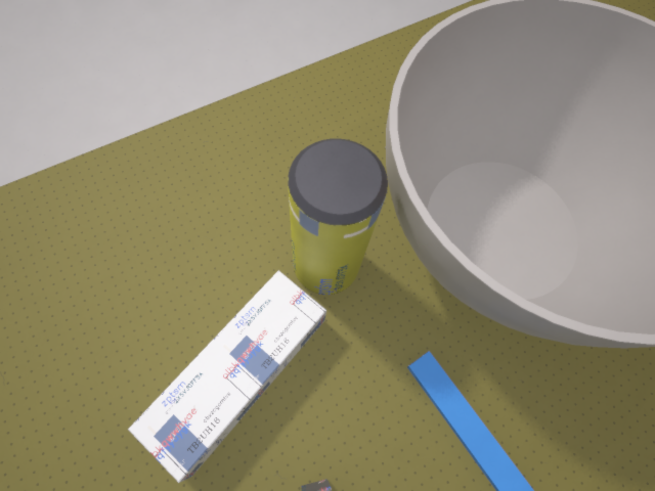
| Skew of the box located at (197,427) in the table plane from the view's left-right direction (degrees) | 50 |
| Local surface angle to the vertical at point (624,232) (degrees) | 33 |
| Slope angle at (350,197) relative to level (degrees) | 0 |
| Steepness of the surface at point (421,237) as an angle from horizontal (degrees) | 83 |
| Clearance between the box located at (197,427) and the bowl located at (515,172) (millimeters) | 73 |
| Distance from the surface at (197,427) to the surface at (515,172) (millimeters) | 331 |
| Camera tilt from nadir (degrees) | 23 |
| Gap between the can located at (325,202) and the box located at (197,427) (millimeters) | 10 |
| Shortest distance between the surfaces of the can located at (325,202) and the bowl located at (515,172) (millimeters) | 8 |
